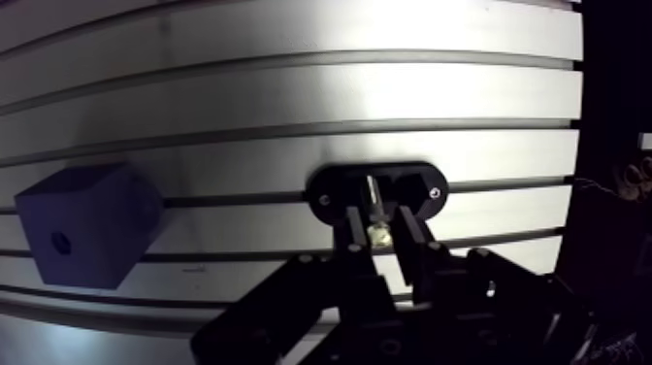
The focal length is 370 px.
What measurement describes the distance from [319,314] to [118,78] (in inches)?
9.16

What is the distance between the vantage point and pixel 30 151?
266 mm

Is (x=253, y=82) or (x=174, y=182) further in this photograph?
(x=174, y=182)

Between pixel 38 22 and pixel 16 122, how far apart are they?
93mm

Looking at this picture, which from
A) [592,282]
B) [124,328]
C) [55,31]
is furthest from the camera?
[592,282]

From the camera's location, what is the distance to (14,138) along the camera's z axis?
10.33 inches

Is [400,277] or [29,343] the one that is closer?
[400,277]

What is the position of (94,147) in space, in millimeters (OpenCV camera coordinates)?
(-180, -33, 270)

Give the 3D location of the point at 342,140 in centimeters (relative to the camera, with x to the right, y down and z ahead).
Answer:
(2.2, -3.3, 26.3)

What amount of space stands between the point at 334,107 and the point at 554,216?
220 millimetres

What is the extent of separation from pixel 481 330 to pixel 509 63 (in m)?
0.237

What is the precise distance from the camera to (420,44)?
0.783 ft

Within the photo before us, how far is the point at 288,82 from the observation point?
0.818ft

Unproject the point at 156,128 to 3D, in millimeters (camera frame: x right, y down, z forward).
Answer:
(-116, -43, 260)

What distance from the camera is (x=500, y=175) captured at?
0.270 m

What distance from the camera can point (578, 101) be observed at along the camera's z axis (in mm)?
247

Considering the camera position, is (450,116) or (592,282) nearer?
(450,116)

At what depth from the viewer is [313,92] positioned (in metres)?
0.252

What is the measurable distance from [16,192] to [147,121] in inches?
7.00

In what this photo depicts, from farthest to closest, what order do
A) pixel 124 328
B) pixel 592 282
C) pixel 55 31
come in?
pixel 592 282
pixel 124 328
pixel 55 31

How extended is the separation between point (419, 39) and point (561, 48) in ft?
0.409

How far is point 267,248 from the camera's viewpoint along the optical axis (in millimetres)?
293

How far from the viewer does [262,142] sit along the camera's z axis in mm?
264
